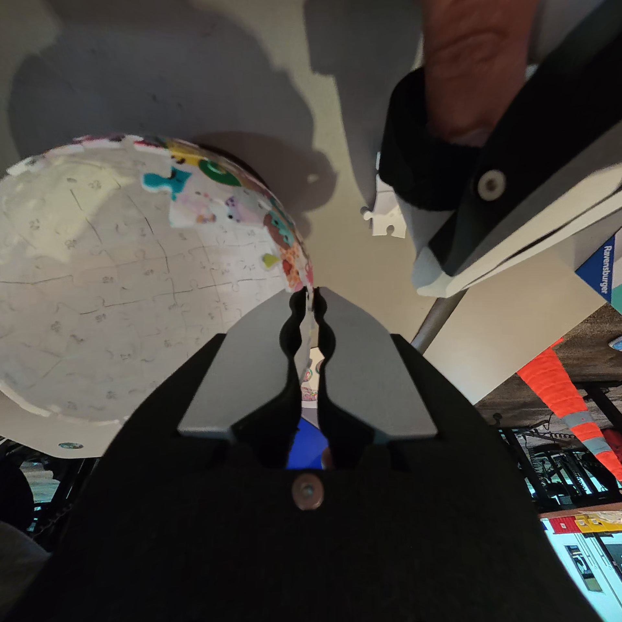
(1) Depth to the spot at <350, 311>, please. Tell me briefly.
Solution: Roughly 0.106 m.
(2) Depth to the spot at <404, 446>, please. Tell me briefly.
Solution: Roughly 0.061 m.
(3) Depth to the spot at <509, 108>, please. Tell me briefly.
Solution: Roughly 0.046 m.
